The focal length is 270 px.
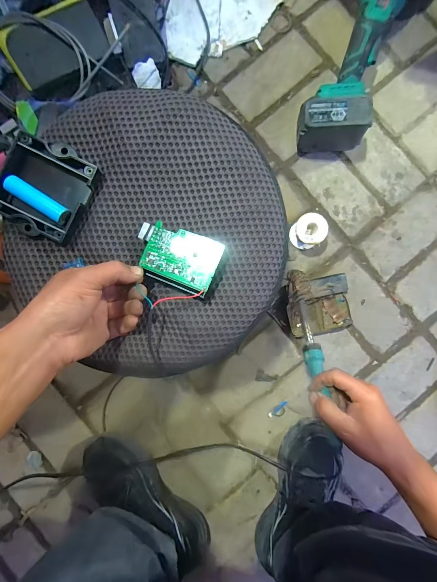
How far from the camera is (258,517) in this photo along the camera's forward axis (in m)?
0.49

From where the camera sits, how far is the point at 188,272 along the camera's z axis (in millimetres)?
273

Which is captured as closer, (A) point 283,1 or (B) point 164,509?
(B) point 164,509

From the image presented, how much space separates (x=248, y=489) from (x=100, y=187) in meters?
0.56

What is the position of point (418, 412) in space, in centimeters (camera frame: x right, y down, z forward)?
(37.4, 22.9, 50.0)

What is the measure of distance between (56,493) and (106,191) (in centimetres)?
56.5

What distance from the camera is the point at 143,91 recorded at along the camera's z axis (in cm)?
29.0

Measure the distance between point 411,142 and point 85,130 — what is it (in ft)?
1.84

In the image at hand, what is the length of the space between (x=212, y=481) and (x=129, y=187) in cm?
51.8

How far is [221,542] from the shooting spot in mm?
494

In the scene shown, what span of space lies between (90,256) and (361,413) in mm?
353

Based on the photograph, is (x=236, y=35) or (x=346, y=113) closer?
(x=346, y=113)

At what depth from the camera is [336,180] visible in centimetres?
50.8

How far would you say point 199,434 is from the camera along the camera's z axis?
0.50 meters

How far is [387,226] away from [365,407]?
0.36 meters

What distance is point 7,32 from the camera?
1.387ft

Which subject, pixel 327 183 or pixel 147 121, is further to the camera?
pixel 327 183

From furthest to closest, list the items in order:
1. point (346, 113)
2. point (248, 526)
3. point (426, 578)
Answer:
point (248, 526), point (346, 113), point (426, 578)

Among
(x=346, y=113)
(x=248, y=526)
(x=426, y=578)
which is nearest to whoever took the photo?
(x=426, y=578)

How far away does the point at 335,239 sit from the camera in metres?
0.51

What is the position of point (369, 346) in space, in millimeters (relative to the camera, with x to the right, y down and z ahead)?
(284, 105, 503)

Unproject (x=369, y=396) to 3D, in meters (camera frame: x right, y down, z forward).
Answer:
(0.174, 0.122, 0.307)

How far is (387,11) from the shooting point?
0.44 meters
